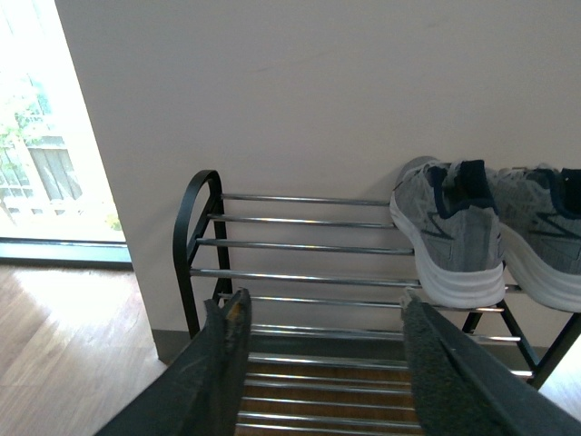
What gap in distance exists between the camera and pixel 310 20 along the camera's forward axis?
0.44m

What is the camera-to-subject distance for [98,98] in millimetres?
510

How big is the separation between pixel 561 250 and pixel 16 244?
1.49 metres

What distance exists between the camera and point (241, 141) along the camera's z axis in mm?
535

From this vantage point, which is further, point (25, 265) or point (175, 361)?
point (25, 265)

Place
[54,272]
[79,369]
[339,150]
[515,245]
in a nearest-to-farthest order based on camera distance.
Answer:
[515,245] < [339,150] < [79,369] < [54,272]

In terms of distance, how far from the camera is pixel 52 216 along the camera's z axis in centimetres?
131.2

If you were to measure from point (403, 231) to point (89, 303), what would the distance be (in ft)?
3.17

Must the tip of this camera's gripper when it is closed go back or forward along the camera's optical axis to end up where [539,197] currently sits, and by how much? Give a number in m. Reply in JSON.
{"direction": "forward", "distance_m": 0.272}

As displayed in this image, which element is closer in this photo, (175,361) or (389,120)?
(175,361)

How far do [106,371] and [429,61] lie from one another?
3.030ft

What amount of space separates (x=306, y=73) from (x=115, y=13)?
0.25 m

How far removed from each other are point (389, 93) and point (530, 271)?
0.909 ft

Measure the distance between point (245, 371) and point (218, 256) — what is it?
20.84 inches

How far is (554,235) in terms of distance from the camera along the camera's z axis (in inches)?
13.67

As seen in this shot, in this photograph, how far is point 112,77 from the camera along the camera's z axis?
493 millimetres

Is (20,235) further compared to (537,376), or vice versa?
(20,235)

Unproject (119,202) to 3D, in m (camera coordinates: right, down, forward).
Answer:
(-0.284, -0.035, 0.602)

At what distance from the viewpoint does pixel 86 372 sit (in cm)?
85.6

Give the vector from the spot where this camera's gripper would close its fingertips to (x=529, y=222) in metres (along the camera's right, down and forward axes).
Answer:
(0.243, -0.023, 0.276)

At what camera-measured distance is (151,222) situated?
61.9 cm

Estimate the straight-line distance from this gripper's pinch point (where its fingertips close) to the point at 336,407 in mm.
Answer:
739

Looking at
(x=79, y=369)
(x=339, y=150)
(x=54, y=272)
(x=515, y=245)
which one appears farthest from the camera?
(x=54, y=272)

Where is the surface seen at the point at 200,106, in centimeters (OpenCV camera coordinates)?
(-12.7, -16.4, 51.1)

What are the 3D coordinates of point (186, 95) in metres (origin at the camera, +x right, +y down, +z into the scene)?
(-0.144, -0.177, 0.503)

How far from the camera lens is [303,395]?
760 millimetres

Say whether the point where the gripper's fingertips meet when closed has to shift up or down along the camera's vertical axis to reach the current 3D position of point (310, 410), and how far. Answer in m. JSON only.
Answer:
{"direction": "down", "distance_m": 0.362}
